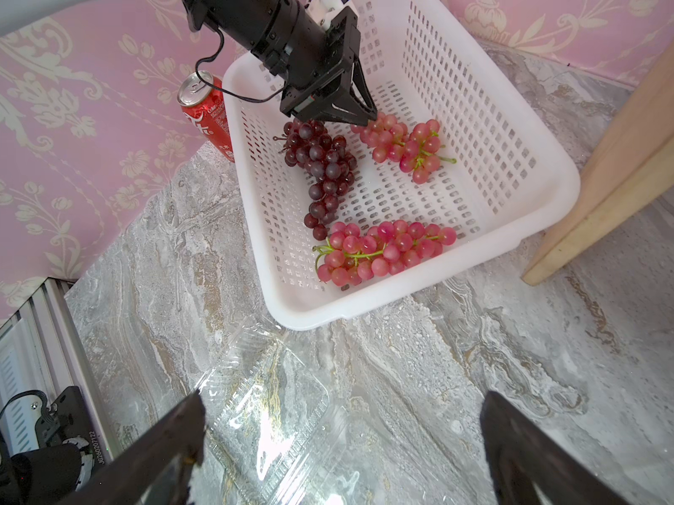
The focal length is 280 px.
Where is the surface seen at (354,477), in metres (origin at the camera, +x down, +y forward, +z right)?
(0.204, 0.280, 0.017)

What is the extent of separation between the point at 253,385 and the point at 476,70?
392 mm

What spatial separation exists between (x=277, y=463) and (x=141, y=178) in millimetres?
499

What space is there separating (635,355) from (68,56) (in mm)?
709

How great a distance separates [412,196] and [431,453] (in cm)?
25.5

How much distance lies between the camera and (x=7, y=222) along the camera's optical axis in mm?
426

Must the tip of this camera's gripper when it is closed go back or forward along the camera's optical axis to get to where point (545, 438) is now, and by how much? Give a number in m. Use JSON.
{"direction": "back", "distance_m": 0.024}

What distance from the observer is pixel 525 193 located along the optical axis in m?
0.248

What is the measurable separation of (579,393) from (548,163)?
7.47 inches

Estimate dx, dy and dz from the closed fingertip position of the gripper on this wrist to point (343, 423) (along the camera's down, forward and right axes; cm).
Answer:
(11.6, 20.2, 0.6)

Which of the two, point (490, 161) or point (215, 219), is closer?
point (490, 161)

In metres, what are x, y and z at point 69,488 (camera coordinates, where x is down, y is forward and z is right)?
(0.256, 0.335, -0.311)

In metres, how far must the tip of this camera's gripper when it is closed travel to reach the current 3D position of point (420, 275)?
0.139

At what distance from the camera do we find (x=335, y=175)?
1.113 feet

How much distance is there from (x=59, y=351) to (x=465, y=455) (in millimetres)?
579

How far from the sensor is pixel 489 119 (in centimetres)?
27.0

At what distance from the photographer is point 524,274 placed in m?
0.284

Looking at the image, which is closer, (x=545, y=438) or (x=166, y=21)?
(x=545, y=438)

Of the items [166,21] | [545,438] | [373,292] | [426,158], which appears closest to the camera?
[545,438]

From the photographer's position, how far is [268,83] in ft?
1.276

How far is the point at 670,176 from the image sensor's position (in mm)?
119

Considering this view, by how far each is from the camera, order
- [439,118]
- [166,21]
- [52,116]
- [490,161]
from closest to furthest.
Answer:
[490,161], [439,118], [52,116], [166,21]

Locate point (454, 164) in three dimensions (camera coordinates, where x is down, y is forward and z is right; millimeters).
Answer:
(-100, 342, 142)

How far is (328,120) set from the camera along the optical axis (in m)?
0.325

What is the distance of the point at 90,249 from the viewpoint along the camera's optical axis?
1.742ft

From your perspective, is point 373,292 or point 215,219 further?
point 215,219

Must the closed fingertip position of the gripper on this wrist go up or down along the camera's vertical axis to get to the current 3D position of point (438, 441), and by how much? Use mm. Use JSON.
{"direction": "down", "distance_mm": 117}
